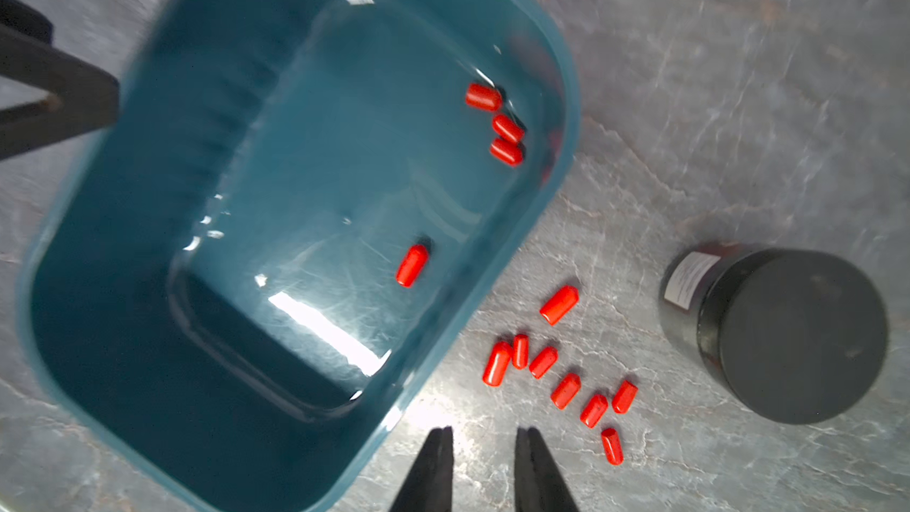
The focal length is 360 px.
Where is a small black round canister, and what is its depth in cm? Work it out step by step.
Position in the image: (799, 336)
Opposite edges: (763, 416), (781, 247)
Size in the image = √((781 - 763)² + (416 - 247)²) = 170 px
Real size ≈ 6.6 cm
Depth = focal length × real size / size in the image = 360 × 6.6 / 170 = 14.0 cm
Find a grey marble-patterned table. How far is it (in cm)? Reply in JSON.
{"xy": [799, 491], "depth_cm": 21.4}
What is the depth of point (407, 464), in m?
0.22
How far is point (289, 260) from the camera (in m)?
0.21
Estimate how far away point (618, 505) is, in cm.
21.8
